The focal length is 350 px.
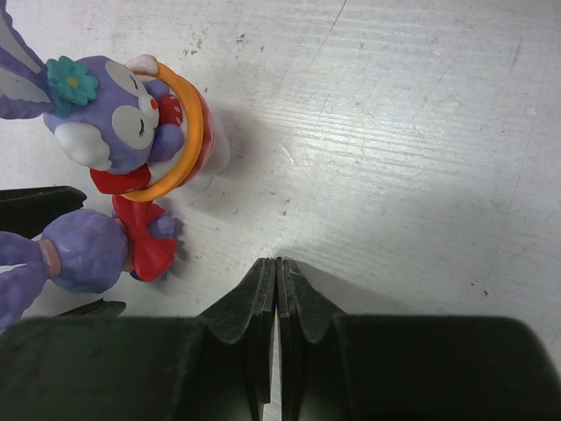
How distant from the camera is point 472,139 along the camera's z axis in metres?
0.125

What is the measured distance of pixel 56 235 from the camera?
0.134 meters

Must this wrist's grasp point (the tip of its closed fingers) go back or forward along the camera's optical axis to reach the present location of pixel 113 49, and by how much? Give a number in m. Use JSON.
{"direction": "forward", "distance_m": 0.037}

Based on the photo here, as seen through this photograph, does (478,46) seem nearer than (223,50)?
Yes

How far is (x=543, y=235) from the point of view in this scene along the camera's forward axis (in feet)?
0.386

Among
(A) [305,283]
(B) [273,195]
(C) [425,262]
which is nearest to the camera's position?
(A) [305,283]

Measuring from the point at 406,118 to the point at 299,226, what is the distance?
0.200 ft

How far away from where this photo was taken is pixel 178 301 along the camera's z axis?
174 mm

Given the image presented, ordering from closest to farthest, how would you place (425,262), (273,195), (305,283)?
(305,283) → (425,262) → (273,195)

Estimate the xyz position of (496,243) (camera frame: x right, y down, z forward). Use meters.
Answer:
(0.078, 0.012, 0.123)

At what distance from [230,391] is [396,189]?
105 mm

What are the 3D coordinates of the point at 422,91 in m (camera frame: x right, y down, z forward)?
(0.055, -0.045, 0.131)

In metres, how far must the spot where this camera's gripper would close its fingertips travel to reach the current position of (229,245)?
0.024

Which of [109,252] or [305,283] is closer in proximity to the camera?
[305,283]

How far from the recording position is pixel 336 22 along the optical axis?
14.2 cm

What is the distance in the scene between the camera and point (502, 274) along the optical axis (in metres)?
0.122

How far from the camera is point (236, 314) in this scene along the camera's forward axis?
0.083 metres

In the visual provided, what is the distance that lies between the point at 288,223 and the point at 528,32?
0.111 m

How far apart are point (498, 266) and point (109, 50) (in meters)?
0.213

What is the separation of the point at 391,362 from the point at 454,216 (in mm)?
113

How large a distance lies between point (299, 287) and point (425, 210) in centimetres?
6.1

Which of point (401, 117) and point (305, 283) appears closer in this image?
point (305, 283)

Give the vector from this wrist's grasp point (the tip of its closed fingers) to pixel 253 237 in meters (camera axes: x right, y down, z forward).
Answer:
(-0.008, -0.006, 0.009)

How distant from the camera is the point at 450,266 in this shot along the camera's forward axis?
0.422ft

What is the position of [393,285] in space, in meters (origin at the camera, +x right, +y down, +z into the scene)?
(0.045, 0.030, 0.136)

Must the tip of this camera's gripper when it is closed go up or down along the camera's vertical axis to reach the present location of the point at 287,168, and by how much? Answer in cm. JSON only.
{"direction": "up", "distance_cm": 3.6}

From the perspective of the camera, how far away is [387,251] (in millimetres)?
137
